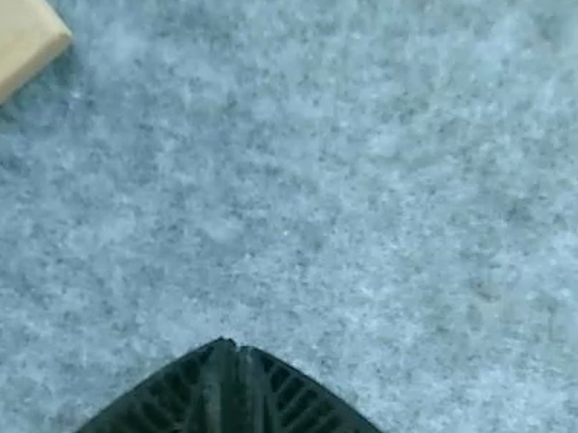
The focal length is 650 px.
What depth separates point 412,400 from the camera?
0.136 metres

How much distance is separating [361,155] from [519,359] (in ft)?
0.178

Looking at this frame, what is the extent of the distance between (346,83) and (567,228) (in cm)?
5.3

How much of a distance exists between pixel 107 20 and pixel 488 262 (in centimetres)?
8.8

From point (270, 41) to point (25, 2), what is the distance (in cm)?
4.3

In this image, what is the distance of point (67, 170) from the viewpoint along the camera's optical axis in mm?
125

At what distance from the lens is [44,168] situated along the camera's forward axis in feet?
0.411

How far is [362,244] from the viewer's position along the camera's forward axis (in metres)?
0.131

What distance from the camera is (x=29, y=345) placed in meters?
0.129

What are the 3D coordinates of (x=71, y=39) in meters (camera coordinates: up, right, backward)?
(0.033, -0.040, -0.122)

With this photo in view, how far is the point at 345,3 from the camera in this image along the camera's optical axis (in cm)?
12.5

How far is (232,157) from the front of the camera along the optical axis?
127mm

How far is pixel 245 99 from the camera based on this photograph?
4.95 inches

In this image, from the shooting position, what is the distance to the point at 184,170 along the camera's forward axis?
12.7 centimetres

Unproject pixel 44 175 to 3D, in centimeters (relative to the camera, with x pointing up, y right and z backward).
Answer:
(0.8, -4.7, -12.5)

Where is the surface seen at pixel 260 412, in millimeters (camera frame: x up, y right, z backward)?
(-32, -5, -106)

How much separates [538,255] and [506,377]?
26 mm

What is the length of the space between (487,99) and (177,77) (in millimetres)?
60
